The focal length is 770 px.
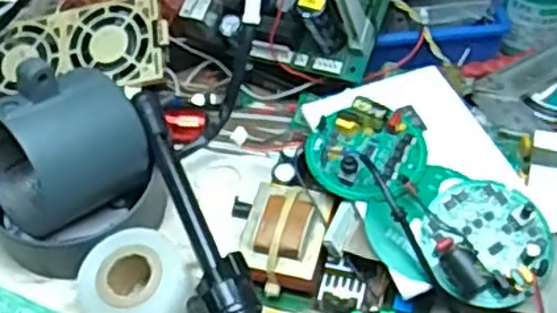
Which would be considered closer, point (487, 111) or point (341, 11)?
point (341, 11)

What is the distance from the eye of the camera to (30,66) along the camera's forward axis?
16.50 inches

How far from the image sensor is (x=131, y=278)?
0.443 m

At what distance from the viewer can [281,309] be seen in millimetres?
455

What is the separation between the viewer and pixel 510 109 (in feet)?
1.725

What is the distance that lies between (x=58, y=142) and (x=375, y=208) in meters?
0.180

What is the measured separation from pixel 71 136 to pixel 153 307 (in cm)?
10.5

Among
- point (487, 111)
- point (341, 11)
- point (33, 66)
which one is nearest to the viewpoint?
point (33, 66)

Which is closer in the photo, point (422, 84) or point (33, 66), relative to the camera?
point (33, 66)

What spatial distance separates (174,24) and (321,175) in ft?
0.605

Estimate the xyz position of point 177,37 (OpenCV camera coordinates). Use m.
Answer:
(-0.074, -0.087, 0.568)

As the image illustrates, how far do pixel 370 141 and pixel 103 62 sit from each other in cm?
19.1

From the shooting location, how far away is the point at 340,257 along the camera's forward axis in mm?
439

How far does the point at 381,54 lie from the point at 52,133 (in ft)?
0.788

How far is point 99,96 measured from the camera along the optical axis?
0.449 meters

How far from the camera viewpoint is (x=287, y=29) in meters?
0.525

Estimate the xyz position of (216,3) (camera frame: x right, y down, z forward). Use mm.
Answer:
(-42, -105, 527)

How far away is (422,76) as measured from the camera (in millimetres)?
500

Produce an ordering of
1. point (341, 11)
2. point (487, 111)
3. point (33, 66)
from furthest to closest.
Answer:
1. point (487, 111)
2. point (341, 11)
3. point (33, 66)

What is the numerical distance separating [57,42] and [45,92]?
0.372 ft

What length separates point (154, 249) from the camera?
441 millimetres

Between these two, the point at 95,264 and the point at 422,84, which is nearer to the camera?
the point at 95,264

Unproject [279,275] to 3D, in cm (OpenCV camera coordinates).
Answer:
(0.1, 6.8, 44.3)
